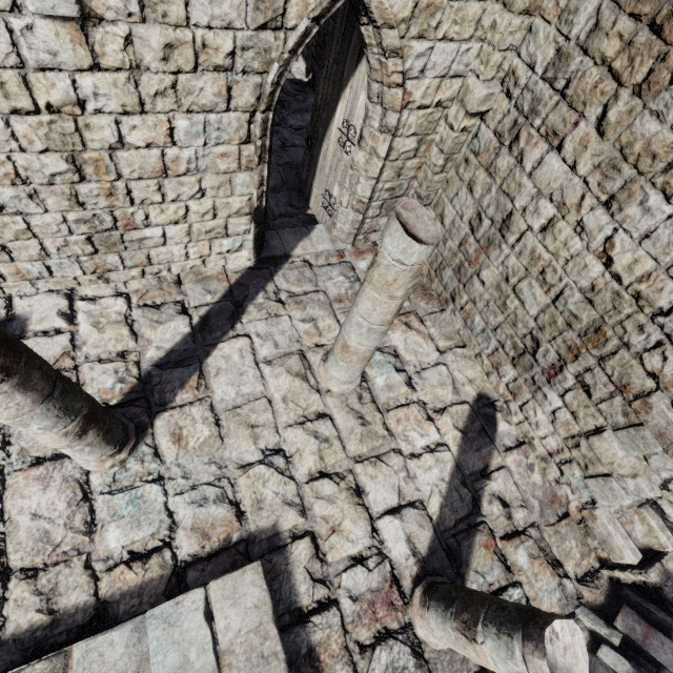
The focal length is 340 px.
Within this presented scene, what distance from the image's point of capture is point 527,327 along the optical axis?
5.30m

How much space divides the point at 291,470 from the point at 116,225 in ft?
14.5

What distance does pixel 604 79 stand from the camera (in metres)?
3.77

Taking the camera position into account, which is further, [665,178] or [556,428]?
[556,428]

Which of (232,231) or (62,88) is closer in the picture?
(62,88)

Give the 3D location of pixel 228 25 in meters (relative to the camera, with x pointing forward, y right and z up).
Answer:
(3.55, -1.14, 3.28)

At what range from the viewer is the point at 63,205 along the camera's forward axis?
445 cm

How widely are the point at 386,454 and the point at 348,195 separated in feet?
15.3

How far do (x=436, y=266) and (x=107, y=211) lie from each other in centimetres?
569

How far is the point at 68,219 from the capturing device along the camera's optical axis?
463 centimetres

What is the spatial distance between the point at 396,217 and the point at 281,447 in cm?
363

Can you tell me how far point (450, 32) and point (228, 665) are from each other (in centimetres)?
784

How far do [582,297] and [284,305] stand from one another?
4.58 m

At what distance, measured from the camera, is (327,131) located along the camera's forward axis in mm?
6145

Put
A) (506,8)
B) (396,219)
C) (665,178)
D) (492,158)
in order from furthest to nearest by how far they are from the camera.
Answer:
(492,158) > (506,8) > (665,178) > (396,219)

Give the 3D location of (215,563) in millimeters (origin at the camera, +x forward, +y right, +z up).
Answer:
(4125, -1489, -2778)

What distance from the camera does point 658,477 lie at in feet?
20.0

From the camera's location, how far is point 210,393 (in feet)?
17.0

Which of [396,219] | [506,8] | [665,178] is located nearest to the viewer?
[396,219]

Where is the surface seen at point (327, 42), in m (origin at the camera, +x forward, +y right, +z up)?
(5.39, -0.14, 4.70)

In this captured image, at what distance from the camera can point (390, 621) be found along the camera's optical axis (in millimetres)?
4207

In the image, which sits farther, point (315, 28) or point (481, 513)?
point (481, 513)

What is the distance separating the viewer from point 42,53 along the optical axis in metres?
3.21
